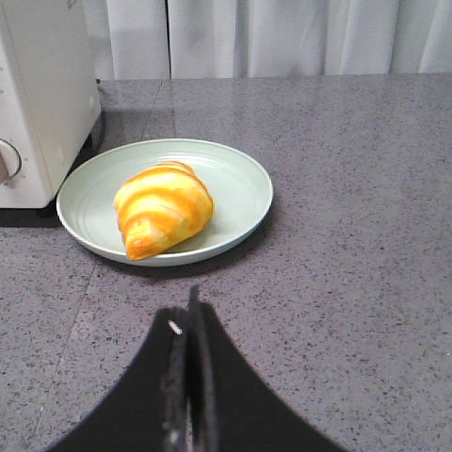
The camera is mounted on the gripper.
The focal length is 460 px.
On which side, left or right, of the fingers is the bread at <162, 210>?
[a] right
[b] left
b
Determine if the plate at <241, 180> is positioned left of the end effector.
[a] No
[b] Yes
a
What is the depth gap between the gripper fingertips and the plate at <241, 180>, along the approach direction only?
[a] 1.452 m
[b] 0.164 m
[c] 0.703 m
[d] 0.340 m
d
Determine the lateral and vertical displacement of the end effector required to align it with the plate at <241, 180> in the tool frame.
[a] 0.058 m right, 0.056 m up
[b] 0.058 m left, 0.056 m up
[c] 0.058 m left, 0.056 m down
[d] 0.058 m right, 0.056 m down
d
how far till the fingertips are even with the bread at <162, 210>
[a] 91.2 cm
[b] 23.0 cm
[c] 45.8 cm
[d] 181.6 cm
b
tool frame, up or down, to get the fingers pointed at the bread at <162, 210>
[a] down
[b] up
a
